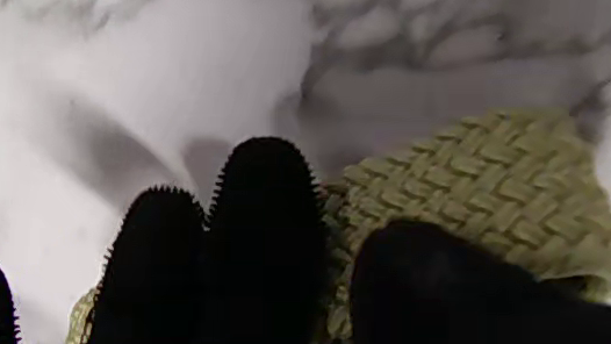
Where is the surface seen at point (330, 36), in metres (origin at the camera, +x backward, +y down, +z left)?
(-0.123, -0.025, -0.004)

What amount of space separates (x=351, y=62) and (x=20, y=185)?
0.096 m

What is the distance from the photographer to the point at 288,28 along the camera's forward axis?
0.123 m

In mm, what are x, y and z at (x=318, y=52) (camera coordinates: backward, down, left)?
(-127, -22, -2)

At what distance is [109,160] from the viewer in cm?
15.4

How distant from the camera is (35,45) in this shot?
0.421ft

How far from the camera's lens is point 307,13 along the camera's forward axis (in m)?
0.120

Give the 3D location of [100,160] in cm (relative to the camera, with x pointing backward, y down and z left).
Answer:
(-15.4, -0.3, 5.1)

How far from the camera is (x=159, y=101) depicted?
0.138 metres

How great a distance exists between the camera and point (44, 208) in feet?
0.558

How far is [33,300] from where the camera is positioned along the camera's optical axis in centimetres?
21.3

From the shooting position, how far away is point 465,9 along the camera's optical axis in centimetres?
11.8

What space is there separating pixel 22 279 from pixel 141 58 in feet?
0.367

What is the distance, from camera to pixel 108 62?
130mm
